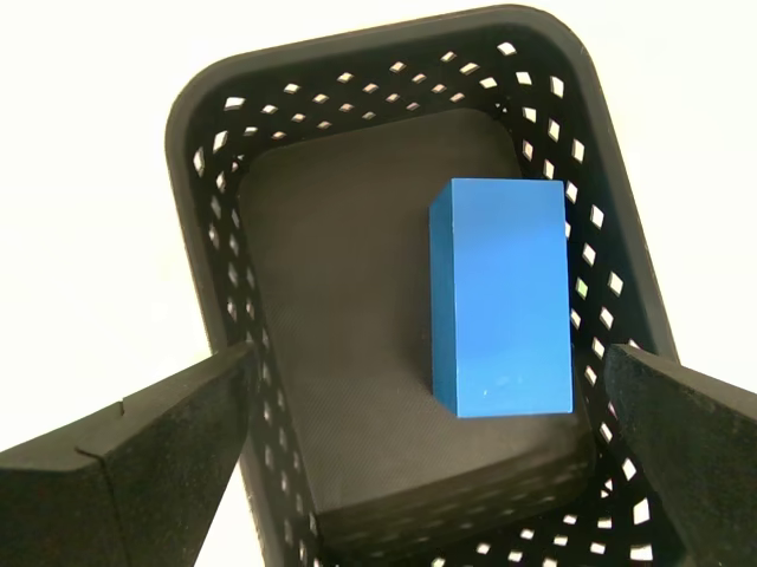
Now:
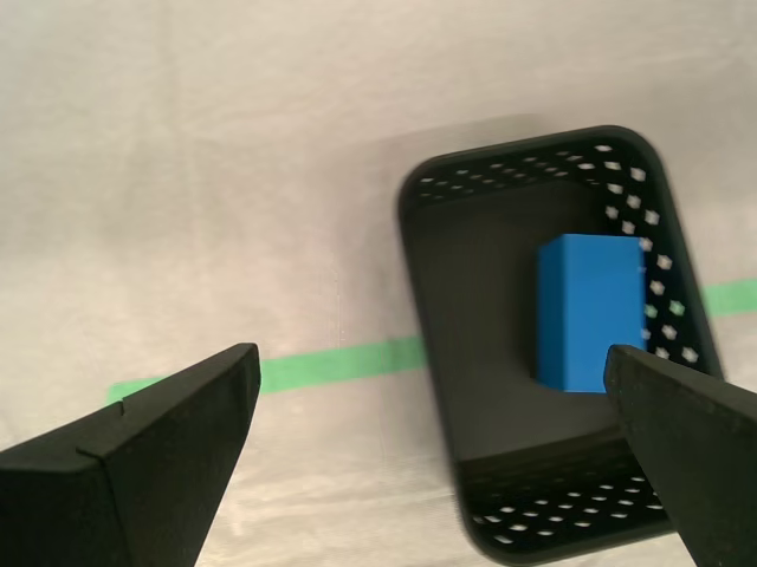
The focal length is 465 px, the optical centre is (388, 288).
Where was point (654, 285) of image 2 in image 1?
[587, 250]
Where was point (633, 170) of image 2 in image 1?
[551, 81]
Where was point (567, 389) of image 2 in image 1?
[458, 414]
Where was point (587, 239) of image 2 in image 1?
[485, 184]
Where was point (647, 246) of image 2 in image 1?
[570, 193]
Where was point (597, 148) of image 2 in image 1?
[502, 49]
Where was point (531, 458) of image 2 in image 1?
[427, 499]
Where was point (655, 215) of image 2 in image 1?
[580, 146]
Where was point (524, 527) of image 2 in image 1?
out of view
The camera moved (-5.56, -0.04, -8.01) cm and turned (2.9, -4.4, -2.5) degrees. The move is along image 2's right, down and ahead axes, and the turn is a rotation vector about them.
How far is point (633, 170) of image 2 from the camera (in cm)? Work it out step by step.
In image 1: (551, 81)
Lens distortion: small
Corrected for the turn = (551, 81) rotated by (-2.9, 4.4, 2.5) degrees = (597, 111)
Disparity in y = 111 - 170 = -59 px
Pixels from centre = 111 - 288 = -177 px
Depth = (focal length × move down - pixels from centre × move ahead) / disparity = (465 × (-0.04) - (-177) × (-8.01)) / (-59) = (-18.6 - 1417.77) / (-59) = -1436.37 / (-59) = 24.3 cm
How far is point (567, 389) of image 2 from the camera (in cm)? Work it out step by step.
In image 1: (458, 414)
Lens distortion: small
Corrected for the turn = (458, 414) rotated by (-2.9, 4.4, 2.5) degrees = (490, 445)
Disparity in x = 490 - 567 = -77 px
Pixels from centre = 490 - 388 = 102 px
Depth = (focal length × move right - pixels from centre × move ahead) / disparity = (465 × (-5.56) - 102 × (-8.01)) / (-77) = (-2585.4 - (-817.02)) / (-77) = -1768.38 / (-77) = 23.0 cm
